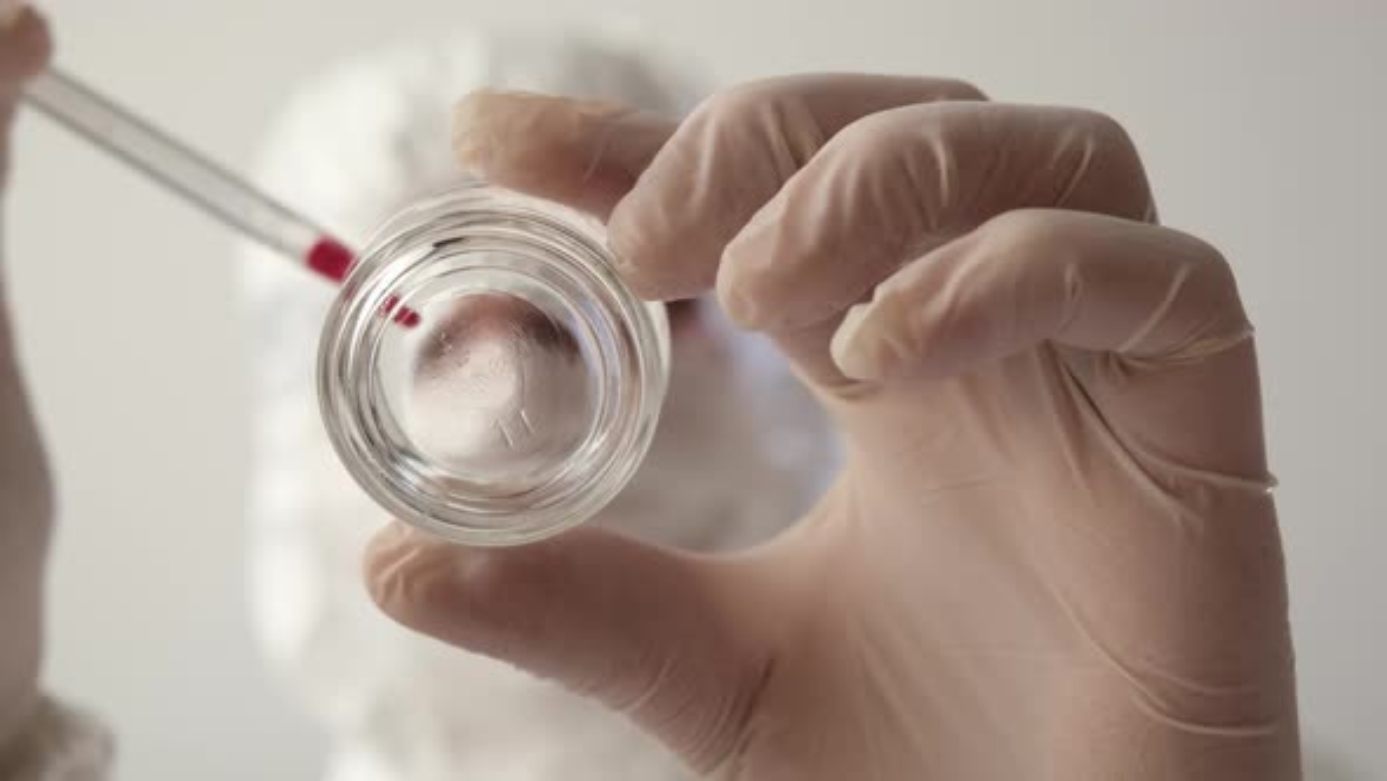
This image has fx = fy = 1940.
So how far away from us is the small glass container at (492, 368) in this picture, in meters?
0.216 meters

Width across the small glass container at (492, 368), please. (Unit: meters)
0.040 meters

